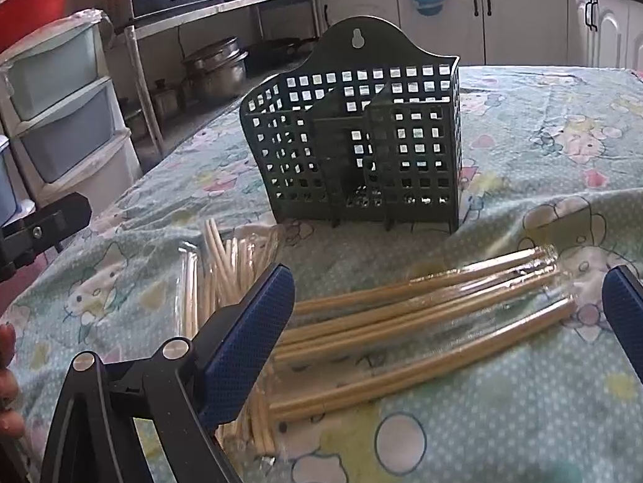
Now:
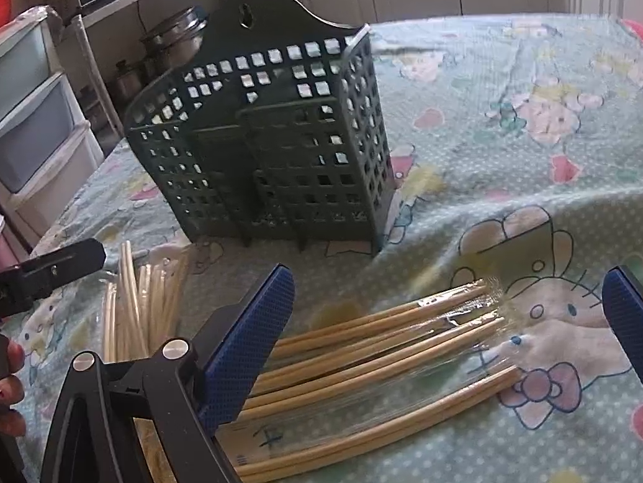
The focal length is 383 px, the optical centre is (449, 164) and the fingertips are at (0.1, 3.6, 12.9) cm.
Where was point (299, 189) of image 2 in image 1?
[399, 174]
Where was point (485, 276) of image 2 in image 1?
[543, 244]
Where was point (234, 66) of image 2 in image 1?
[339, 78]
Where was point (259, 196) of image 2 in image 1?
[357, 182]
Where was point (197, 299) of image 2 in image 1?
[292, 264]
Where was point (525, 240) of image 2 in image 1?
[571, 220]
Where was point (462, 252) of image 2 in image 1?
[525, 226]
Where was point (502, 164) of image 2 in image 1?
[547, 174]
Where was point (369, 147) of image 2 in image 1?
[456, 148]
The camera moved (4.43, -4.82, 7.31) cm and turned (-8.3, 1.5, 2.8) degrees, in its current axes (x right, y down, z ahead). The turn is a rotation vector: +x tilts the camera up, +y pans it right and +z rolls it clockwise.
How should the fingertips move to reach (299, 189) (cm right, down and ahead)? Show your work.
In image 1: (399, 174)
Lens distortion: too large to triangulate
Depth by eye ≈ 21.9 cm
Right of the camera ≈ -9.1 cm
Down from the camera ≈ 1.5 cm
Offset = (right, down, depth) - fingertips = (-9.1, 1.5, 21.9) - (0.1, 3.6, 12.9) = (-9.2, -2.1, 9.0) cm
Between the fingers? no
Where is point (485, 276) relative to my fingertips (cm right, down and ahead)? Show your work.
In image 1: (543, 244)
Lens distortion: small
Corrected for the turn = (543, 244) rotated by (8.3, -1.5, -2.8) degrees = (533, 183)
Shift in y = 183 - 276 = -93 px
Pixels from centre = 183 - 164 = 19 px
Depth = (focal length × move down - pixels from centre × move ahead) / shift = (383 × (-4.82) - 19 × 7.31) / (-93) = (-1846.06 - 138.89) / (-93) = -1984.95 / (-93) = 21.3 cm
Right of the camera ≈ 2.1 cm
Down from the camera ≈ 6.5 cm
Offset = (right, down, depth) - fingertips = (2.1, 6.5, 21.3) - (0.1, 3.6, 12.9) = (2.0, 2.9, 8.4) cm
Between the fingers? no
